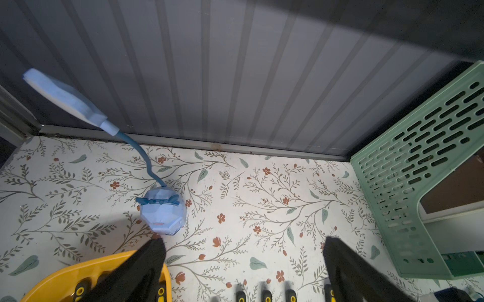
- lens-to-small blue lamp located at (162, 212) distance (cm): 23.3
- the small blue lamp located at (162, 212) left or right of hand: left
